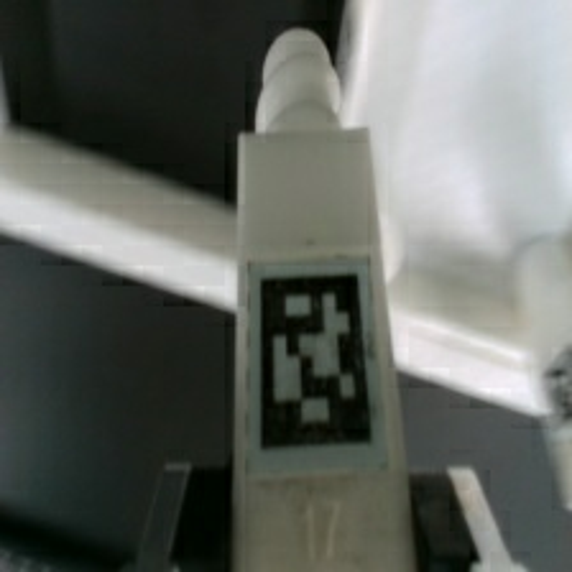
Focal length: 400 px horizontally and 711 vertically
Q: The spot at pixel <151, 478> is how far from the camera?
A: around 38.3 cm
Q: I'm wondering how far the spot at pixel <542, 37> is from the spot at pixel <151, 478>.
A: around 35.9 cm
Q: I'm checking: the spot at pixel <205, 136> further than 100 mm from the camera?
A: yes
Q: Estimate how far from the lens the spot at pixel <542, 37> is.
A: around 20.0 cm
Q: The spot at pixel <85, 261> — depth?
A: around 27.9 cm
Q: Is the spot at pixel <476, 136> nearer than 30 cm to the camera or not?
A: yes
